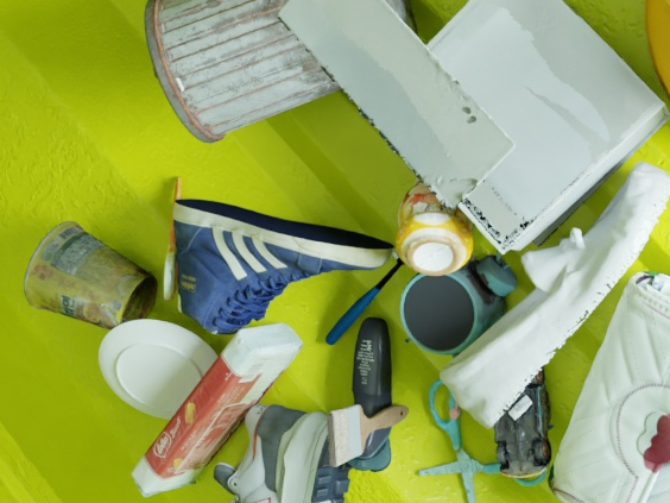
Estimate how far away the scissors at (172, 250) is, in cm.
108.1
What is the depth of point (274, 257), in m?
0.965
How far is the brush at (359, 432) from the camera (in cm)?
95.9
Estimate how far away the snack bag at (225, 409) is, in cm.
108.5
